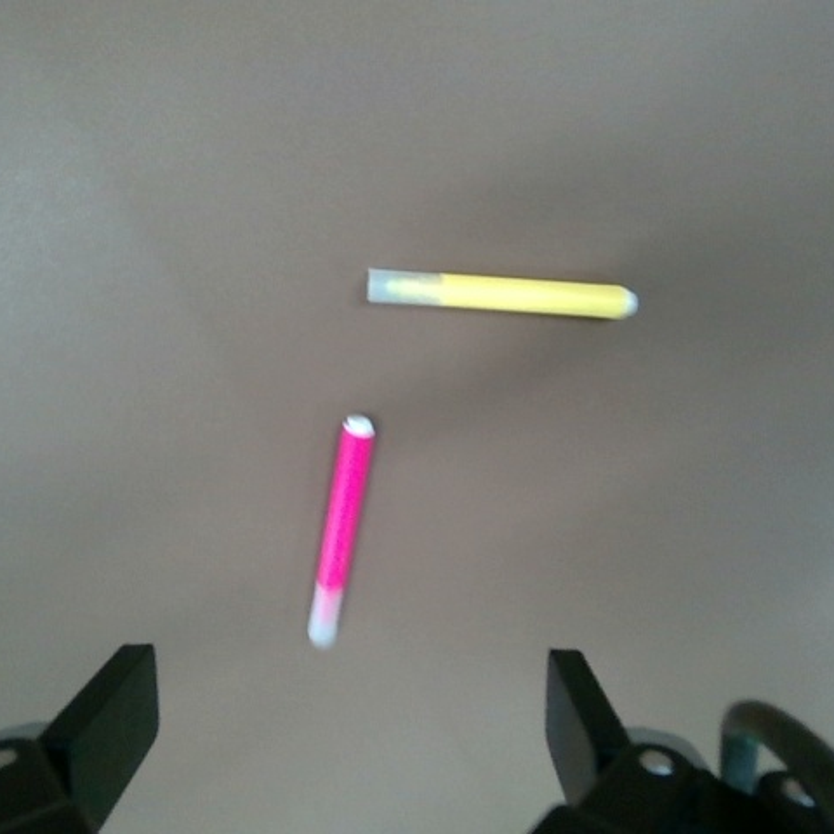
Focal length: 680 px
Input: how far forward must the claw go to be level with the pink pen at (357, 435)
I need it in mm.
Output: About 184 mm, forward only.
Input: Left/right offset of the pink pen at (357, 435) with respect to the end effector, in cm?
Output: I'd say 1.0 cm left.
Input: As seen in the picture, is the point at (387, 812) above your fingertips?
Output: No.
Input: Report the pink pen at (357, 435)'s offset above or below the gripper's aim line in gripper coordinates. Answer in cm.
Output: It's 3.1 cm up.
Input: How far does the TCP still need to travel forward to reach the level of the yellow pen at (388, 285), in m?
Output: Roughly 0.170 m.
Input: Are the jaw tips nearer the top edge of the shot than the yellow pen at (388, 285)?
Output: No.
